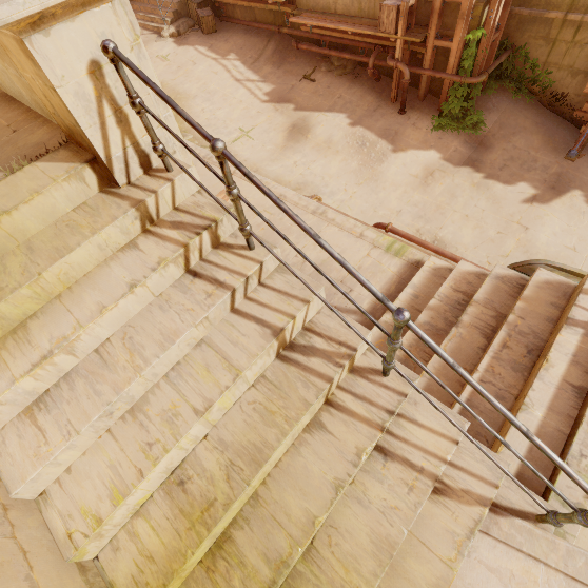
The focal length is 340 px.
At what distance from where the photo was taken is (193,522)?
2213 millimetres

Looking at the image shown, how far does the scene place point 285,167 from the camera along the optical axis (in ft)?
33.1

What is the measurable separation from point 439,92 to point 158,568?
40.9 ft

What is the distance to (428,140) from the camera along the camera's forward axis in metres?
10.1

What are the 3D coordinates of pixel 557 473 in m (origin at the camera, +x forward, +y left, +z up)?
(3.04, -2.30, -1.57)

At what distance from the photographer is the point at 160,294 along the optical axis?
8.92ft

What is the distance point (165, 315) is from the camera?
8.52ft

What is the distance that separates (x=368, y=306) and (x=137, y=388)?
4.12 meters

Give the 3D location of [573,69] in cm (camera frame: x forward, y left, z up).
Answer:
(933, -777, 627)

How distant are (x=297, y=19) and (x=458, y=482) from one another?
1334cm

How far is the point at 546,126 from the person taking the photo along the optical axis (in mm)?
9923

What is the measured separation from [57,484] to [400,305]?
4692 millimetres

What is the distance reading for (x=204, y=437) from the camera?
98.1 inches

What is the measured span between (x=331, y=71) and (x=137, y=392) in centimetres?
1262

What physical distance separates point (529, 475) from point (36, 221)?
15.7 feet

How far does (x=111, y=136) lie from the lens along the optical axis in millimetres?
2568

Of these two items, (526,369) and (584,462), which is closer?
(584,462)

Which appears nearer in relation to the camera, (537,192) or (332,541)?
(332,541)

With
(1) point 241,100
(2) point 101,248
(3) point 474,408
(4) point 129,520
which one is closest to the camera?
(4) point 129,520

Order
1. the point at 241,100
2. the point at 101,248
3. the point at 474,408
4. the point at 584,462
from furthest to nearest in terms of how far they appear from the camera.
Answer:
the point at 241,100 → the point at 474,408 → the point at 584,462 → the point at 101,248

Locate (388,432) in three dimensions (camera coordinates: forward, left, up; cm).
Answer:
(277, -76, -111)

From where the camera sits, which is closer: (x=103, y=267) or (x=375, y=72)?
(x=103, y=267)

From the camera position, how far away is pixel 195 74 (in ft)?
40.3
